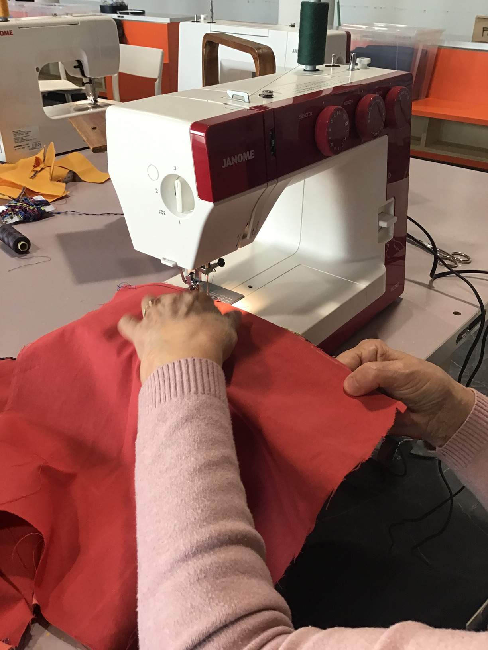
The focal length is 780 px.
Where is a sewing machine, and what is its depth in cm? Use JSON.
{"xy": [276, 192], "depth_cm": 88.9}
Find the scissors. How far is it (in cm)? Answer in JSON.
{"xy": [444, 254], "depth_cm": 118.7}
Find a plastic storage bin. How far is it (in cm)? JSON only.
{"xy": [399, 50], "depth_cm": 225.8}
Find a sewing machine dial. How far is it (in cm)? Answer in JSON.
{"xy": [332, 130], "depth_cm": 87.5}
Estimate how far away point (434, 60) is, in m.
2.368
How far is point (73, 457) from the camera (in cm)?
79.4
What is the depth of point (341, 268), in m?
1.027
